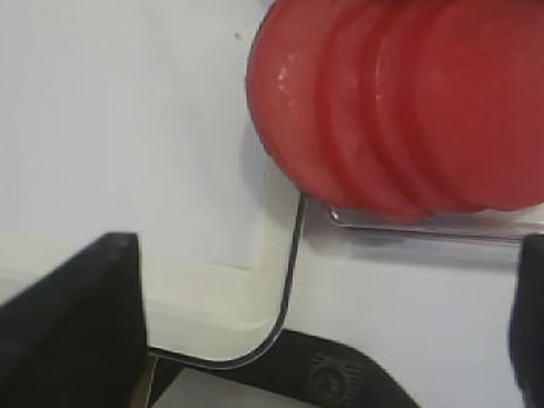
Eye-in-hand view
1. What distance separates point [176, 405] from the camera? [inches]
34.1in
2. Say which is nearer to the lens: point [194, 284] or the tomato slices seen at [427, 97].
the tomato slices seen at [427, 97]
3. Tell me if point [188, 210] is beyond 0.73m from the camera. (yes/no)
no
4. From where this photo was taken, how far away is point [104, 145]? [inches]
13.9in
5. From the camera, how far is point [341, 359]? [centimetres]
31.5cm
